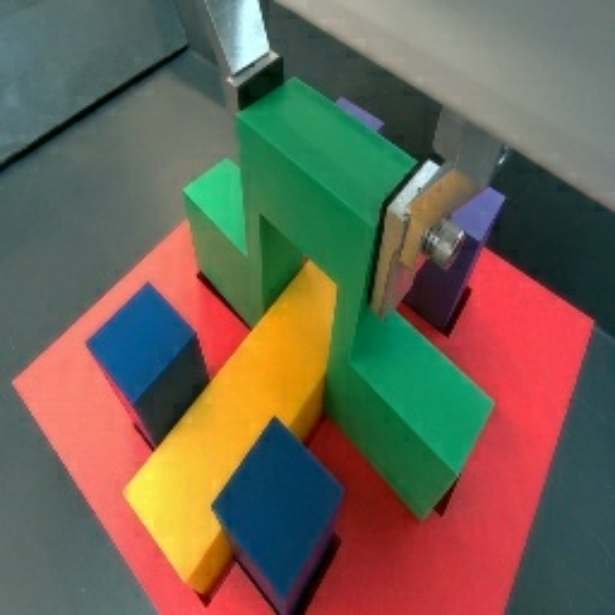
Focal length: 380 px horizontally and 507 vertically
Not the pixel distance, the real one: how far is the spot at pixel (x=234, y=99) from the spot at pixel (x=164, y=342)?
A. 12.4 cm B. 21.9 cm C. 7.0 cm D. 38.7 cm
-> C. 7.0 cm
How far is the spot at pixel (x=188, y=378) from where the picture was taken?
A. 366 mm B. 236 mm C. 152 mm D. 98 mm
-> C. 152 mm
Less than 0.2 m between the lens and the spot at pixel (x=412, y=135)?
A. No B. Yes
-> A. No
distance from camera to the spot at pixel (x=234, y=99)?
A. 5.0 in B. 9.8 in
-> A. 5.0 in
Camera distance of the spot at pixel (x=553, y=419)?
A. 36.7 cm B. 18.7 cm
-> B. 18.7 cm
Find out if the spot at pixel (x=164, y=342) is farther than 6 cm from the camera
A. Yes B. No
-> A. Yes
